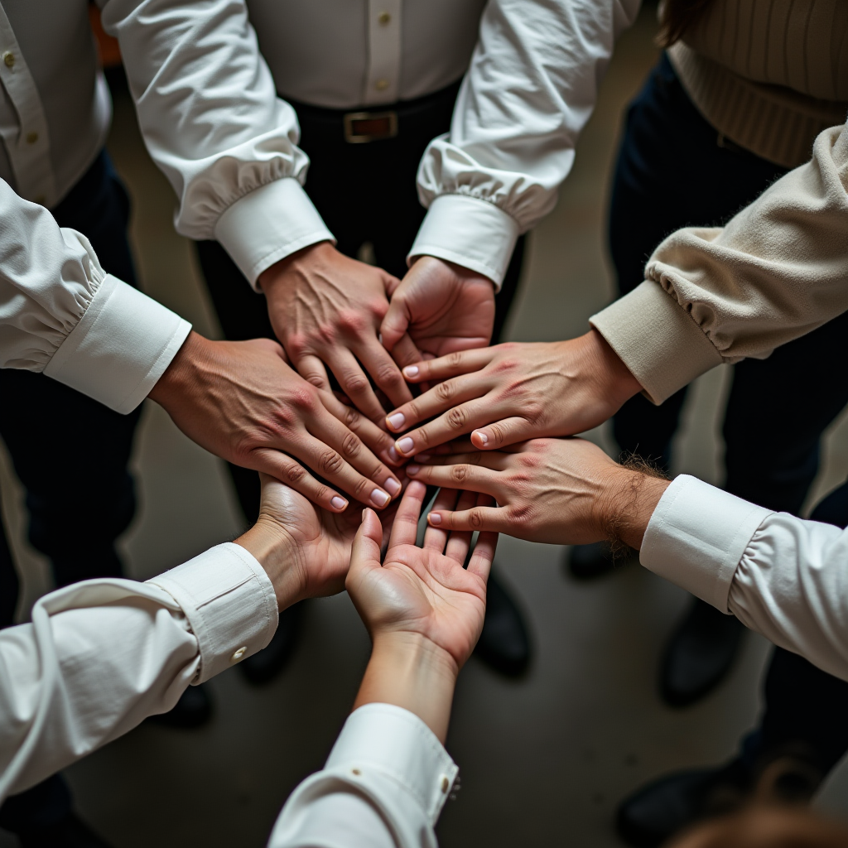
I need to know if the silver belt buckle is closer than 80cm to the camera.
no

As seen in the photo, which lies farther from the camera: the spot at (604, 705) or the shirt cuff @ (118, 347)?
the spot at (604, 705)

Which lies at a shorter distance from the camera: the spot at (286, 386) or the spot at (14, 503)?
the spot at (286, 386)

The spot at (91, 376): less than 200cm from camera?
yes

